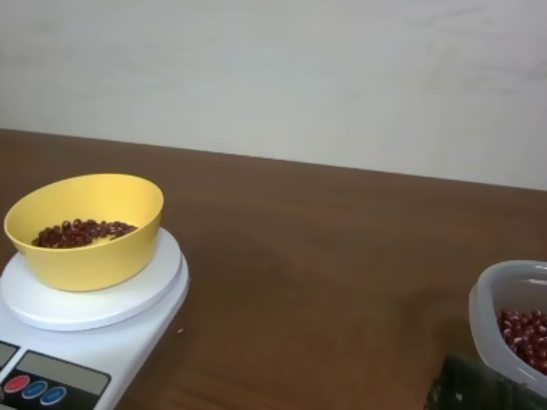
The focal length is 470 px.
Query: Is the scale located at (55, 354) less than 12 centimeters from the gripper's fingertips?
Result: No.
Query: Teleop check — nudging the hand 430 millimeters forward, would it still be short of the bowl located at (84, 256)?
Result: No.
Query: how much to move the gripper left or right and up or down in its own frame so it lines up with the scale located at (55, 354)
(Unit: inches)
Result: 4.3 inches to the left and 5.9 inches down.
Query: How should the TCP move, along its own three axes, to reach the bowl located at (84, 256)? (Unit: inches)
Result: 3.5 inches to the left, 3.6 inches down and 7.6 inches forward.
